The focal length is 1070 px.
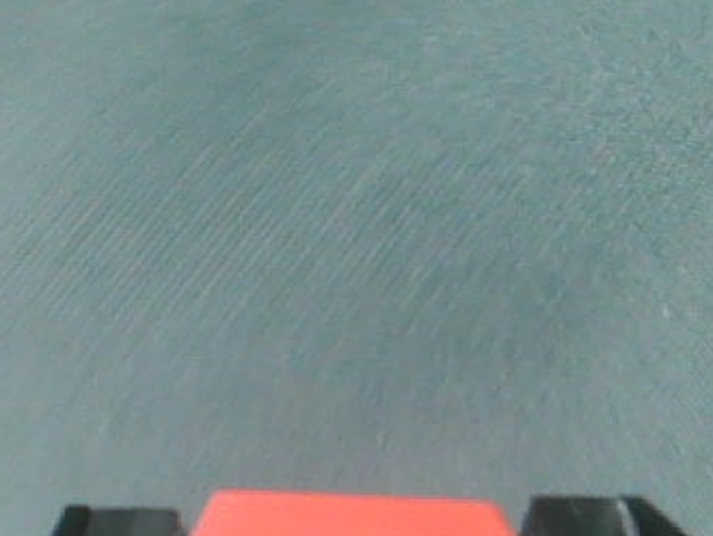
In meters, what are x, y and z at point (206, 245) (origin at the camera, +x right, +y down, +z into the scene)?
(-0.039, -0.006, 0.274)

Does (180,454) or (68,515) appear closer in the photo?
(68,515)

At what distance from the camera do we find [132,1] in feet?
0.96

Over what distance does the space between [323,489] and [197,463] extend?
0.104 ft

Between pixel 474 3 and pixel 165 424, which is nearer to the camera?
pixel 165 424

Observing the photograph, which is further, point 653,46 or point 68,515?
point 653,46

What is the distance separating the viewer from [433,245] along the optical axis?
0.27 m

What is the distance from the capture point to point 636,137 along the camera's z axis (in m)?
0.27

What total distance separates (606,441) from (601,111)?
8.4 centimetres

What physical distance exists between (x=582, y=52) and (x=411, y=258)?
70 mm

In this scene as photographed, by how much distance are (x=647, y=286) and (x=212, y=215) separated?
11.1cm

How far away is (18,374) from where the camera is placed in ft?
0.89

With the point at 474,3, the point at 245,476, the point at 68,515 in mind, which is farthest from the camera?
the point at 474,3

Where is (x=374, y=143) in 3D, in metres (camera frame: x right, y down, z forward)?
(0.005, -0.032, 0.277)

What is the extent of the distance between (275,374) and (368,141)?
2.56 inches

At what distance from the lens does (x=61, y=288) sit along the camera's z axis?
27.4 centimetres

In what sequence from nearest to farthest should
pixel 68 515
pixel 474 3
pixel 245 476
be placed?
1. pixel 68 515
2. pixel 245 476
3. pixel 474 3

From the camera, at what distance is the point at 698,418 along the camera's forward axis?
0.842 ft

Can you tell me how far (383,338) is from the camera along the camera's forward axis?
10.45 inches

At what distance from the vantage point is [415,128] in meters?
0.28

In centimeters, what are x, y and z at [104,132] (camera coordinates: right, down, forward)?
(-6.7, -3.6, 28.3)

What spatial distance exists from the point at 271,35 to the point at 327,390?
96 millimetres

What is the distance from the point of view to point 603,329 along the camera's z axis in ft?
0.86
